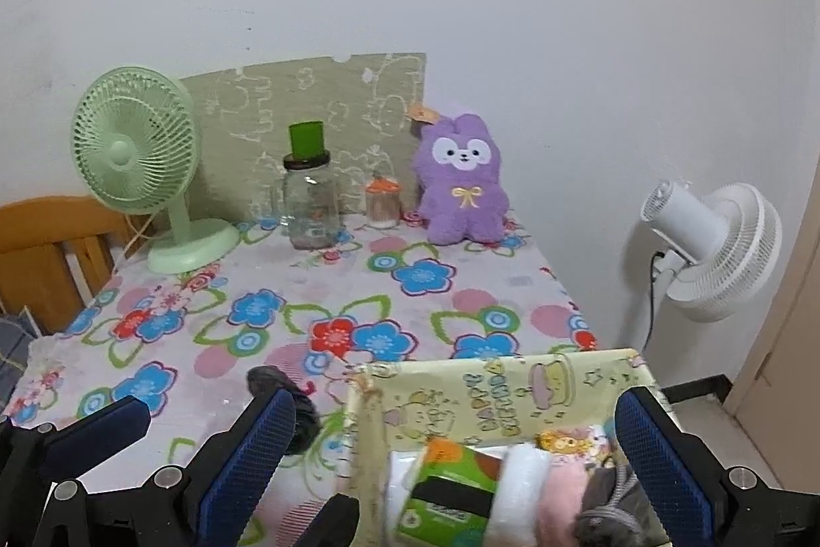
Comparing how far the purple plush near (464, 178) and the yellow cartoon-print fabric box near (496, 392) are from the camera, the farther is the purple plush.
Looking through the camera, the green tissue pack near (450, 499) is about 21cm away.
